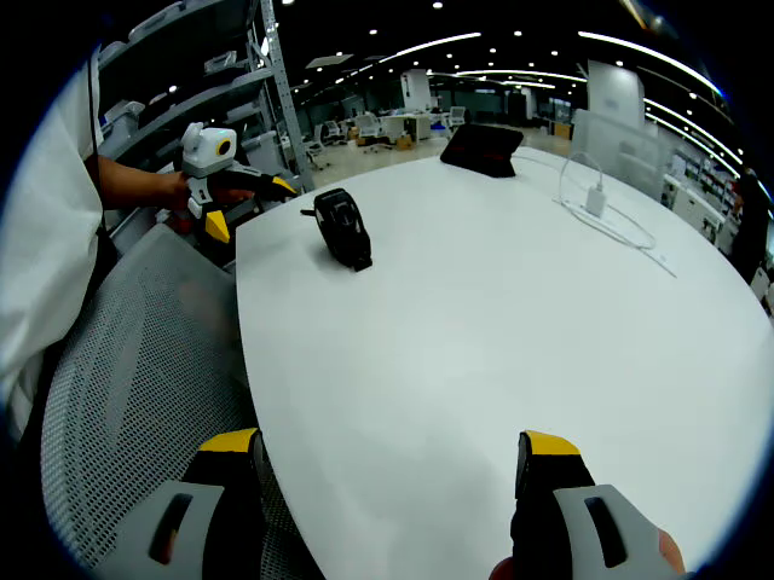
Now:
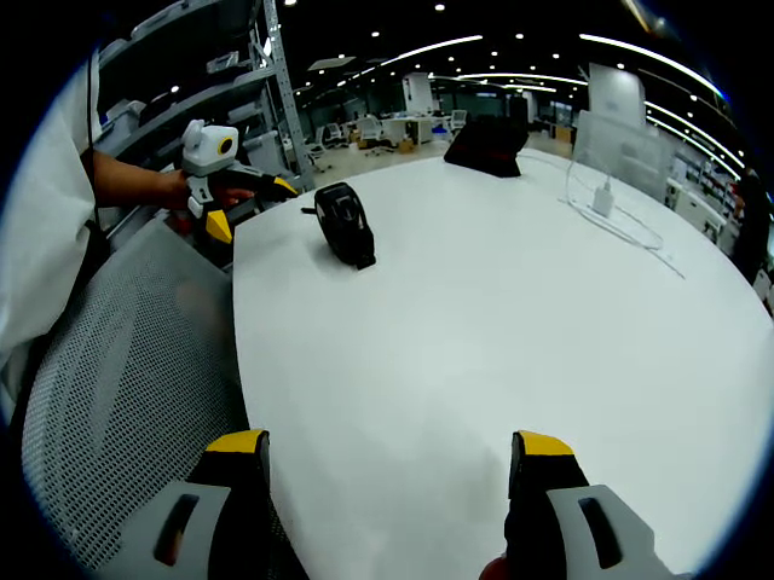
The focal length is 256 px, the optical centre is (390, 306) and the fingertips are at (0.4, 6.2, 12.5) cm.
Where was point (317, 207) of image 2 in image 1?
[316, 211]
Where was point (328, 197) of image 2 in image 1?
[326, 203]
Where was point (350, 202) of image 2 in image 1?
[347, 208]
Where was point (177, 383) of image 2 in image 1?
[185, 381]
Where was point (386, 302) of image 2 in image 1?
[382, 302]
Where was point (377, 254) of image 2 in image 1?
[373, 257]
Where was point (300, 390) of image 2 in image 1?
[303, 386]
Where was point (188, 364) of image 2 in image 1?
[195, 363]
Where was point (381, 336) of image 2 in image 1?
[378, 334]
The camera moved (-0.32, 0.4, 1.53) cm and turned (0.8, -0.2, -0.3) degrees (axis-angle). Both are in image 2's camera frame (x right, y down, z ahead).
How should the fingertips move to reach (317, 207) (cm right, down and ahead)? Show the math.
Match in image 1: (316, 211)
Lens distortion: small
With the camera's turn undone = (316, 211) rotated by (-0.8, 0.2, 0.3) degrees = (318, 215)
Parallax in y = 215 − 207 = 8 px, too small to triangulate
Depth ≈ 29.5 cm
Right of the camera ≈ -9.2 cm
Down from the camera ≈ -12.5 cm
From the fingertips = (right, down, depth) − fingertips = (-9.2, -12.5, 29.5) − (0.4, 6.2, 12.5) = (-9.6, -18.7, 17.0) cm
Between the fingers? no
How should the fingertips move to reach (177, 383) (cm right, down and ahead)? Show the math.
Match in image 1: (185, 381)
Lens distortion: too large to triangulate
Depth ≈ 15.4 cm
Right of the camera ≈ -18.2 cm
Down from the camera ≈ 6.6 cm
From the fingertips = (right, down, depth) − fingertips = (-18.2, 6.6, 15.4) − (0.4, 6.2, 12.5) = (-18.6, 0.4, 2.9) cm
Between the fingers? no
